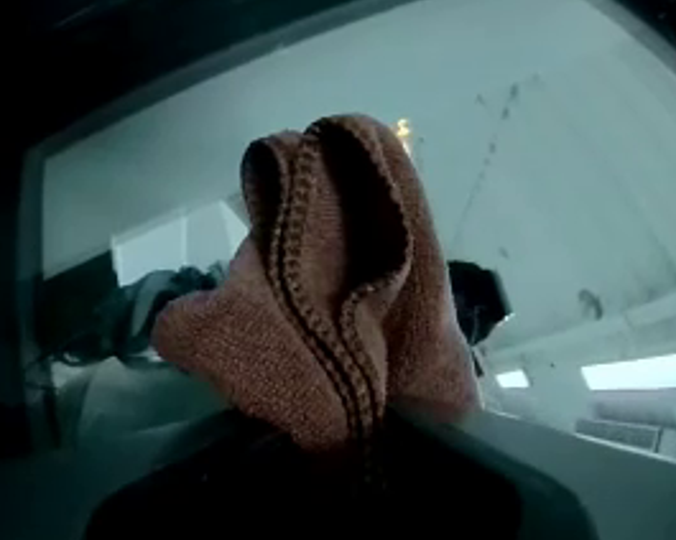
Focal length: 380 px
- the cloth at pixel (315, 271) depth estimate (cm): 9.8
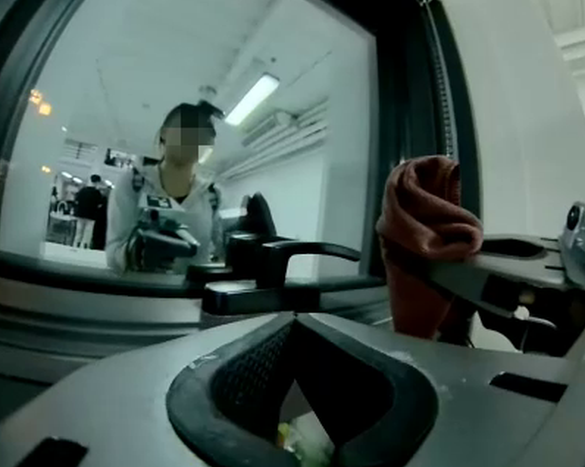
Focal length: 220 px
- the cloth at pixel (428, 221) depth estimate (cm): 13.8
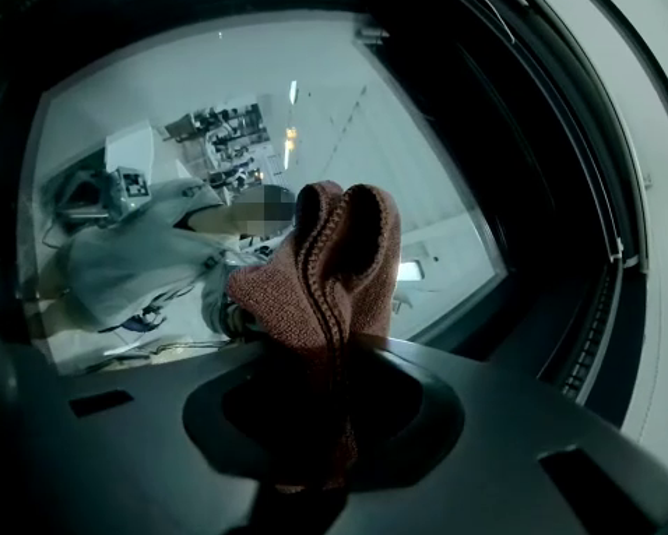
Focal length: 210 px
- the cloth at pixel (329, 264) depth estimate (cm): 10.0
